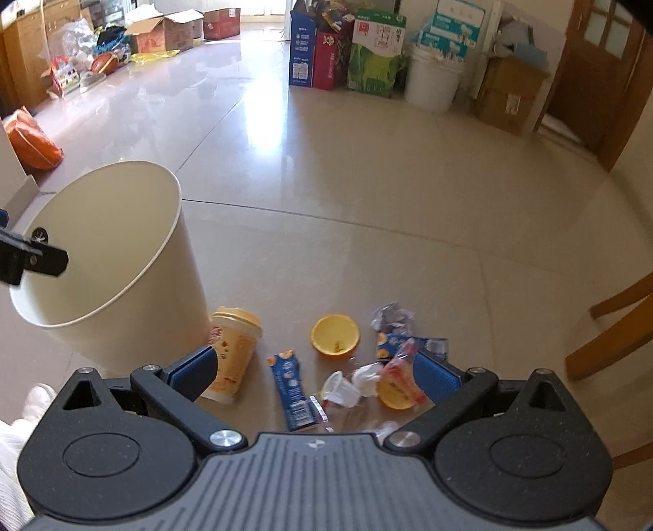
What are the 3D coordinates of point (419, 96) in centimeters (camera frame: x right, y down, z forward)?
(44.8, -79.3, 112.6)

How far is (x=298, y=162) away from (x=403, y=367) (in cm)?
60.5

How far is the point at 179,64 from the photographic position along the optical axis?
1417 mm

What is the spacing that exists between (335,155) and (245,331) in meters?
0.615

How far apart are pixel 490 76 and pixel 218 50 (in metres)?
1.691

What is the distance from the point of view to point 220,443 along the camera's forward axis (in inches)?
2.21

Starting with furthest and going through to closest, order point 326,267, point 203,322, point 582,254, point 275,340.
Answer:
point 582,254, point 326,267, point 275,340, point 203,322

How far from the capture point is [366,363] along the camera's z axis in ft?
1.617

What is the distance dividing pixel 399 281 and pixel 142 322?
48.4cm

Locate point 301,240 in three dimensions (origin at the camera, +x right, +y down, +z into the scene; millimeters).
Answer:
(-33, -80, 645)

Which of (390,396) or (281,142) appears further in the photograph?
(281,142)

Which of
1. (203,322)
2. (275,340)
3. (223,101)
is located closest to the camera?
(203,322)

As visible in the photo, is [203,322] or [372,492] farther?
[203,322]

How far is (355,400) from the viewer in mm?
408

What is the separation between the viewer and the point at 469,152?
966 mm

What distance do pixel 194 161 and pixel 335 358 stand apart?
26.29 inches

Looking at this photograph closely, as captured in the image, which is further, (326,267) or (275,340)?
(326,267)

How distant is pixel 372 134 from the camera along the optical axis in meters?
0.938

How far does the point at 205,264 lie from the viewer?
0.592 m

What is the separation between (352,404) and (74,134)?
1470 millimetres

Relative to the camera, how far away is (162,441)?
52mm

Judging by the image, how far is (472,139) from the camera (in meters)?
1.041

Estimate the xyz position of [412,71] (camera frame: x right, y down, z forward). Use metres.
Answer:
(0.407, -0.883, 1.058)
